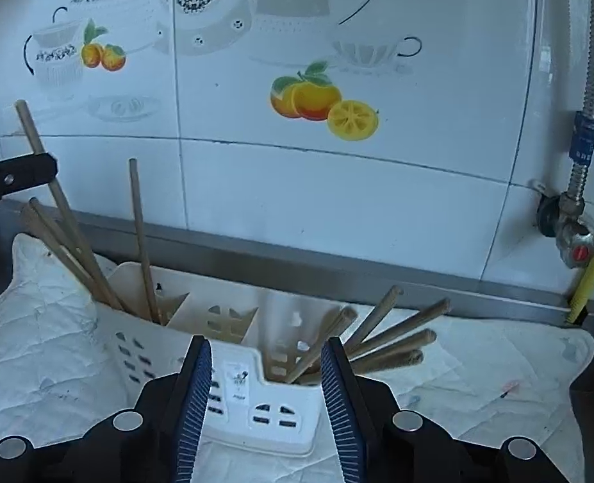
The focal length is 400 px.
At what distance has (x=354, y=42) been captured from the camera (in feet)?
1.006

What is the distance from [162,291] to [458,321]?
11.36 inches

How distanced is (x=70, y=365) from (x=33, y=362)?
5.3 centimetres

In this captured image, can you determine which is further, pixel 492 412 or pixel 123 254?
pixel 123 254

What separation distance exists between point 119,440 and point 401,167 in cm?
33.4

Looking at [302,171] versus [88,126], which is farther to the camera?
[88,126]

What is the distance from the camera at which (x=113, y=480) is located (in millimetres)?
56

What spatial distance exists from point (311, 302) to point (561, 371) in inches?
12.76

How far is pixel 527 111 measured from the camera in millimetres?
295

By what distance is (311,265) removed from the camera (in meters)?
0.406

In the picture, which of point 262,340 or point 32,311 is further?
point 32,311

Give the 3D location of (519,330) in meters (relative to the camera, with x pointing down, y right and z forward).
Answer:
(0.091, 0.235, 0.360)

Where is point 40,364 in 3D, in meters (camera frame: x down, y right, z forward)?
(0.146, -0.301, 0.379)

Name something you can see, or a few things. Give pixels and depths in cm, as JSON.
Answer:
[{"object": "caddy", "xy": [263, 409], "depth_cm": 29.4}]

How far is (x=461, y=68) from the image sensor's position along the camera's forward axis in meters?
0.295

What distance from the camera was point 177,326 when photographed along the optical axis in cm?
30.3

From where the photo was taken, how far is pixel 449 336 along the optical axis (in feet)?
1.251

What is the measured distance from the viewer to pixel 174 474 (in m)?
0.066
